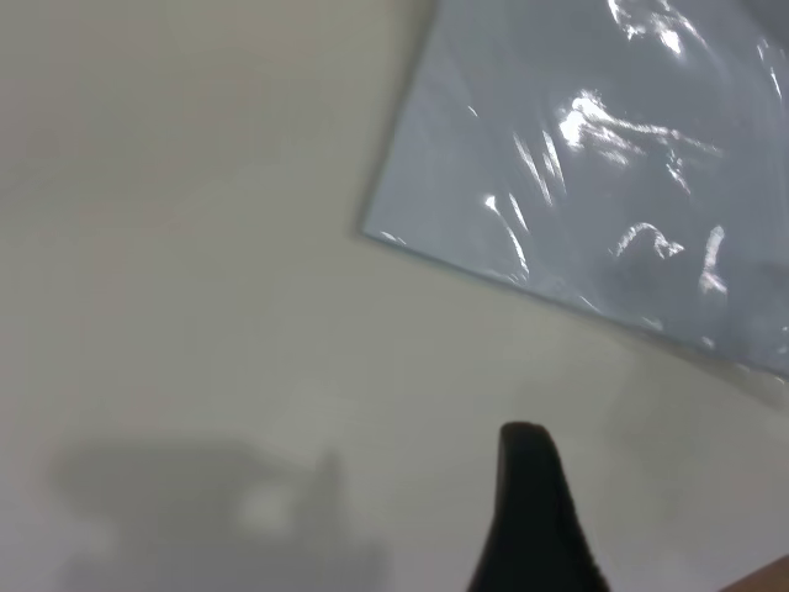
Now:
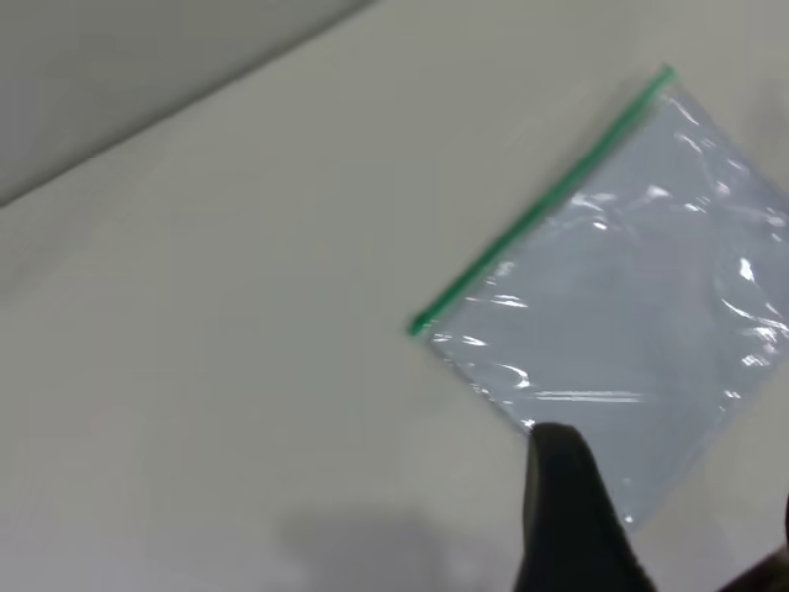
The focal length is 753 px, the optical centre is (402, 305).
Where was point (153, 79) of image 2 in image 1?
out of view
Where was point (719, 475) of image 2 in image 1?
[682, 481]
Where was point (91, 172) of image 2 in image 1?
out of view
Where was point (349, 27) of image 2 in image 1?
out of view
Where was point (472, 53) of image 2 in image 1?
out of view
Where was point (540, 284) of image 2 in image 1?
[522, 180]
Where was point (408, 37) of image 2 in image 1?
out of view
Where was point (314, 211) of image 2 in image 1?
out of view
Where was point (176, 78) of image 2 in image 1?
out of view
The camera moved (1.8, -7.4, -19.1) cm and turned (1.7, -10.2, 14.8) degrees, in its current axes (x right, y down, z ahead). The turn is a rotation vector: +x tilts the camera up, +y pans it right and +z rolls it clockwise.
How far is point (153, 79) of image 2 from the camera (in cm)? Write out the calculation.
In image 1: out of view, so can't triangulate
Depth by eye ≈ 50.4 cm
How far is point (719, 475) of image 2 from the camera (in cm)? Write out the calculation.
In image 1: (682, 481)
Lens distortion: small
Without the rotation = (682, 481) rotated by (-1.7, 10.2, -14.8) degrees = (892, 418)
Disparity in x = 892 - 719 = 173 px
Pixels from centre = 892 - 402 = 490 px
Depth = (focal length × move right - pixels from centre × move ahead) / disparity = (753 × 1.8 - 490 × (-19.1)) / 173 = (1355.4 - (-9359)) / 173 = 10714.4 / 173 = 61.9 cm
